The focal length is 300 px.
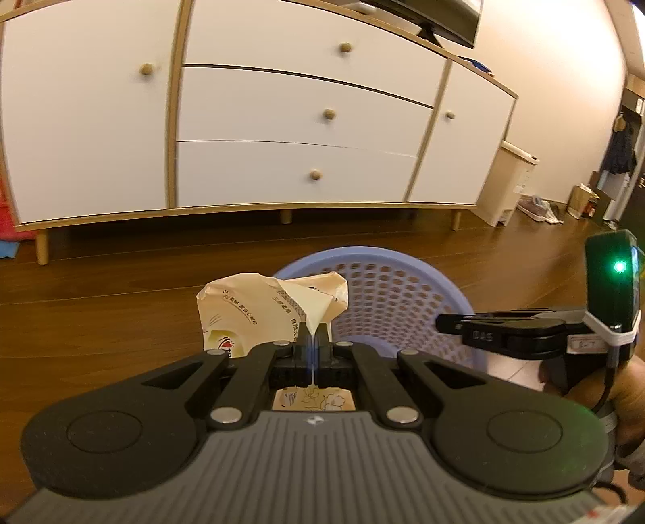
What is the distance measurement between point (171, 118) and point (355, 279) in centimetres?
42.4

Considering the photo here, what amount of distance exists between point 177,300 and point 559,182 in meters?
2.769

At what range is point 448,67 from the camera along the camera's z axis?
59.5 cm

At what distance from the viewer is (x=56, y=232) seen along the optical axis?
23.31 inches

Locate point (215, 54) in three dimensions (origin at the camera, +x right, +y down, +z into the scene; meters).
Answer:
(-0.170, -0.349, 0.413)

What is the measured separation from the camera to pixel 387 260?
316 mm

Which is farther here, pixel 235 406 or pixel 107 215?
pixel 107 215

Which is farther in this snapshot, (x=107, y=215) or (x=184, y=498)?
(x=107, y=215)

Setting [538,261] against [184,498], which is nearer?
[184,498]

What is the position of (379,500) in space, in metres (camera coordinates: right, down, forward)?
(0.011, 0.040, 0.037)

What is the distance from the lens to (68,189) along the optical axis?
0.426 metres

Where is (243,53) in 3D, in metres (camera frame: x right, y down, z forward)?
(-0.125, -0.358, 0.431)

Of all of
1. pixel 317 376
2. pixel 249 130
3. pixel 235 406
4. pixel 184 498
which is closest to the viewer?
pixel 184 498

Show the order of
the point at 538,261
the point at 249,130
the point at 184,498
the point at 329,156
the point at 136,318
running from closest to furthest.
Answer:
1. the point at 184,498
2. the point at 136,318
3. the point at 249,130
4. the point at 329,156
5. the point at 538,261

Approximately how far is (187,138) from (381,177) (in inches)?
18.68

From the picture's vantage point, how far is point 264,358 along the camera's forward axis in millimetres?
92

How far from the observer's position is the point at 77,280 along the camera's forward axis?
0.496 metres

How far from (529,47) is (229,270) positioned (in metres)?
1.739

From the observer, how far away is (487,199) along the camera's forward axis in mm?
1209

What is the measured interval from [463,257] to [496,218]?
494 mm

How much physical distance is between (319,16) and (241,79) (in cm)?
19.5

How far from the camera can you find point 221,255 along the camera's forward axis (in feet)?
2.211

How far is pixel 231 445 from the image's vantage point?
5.0cm
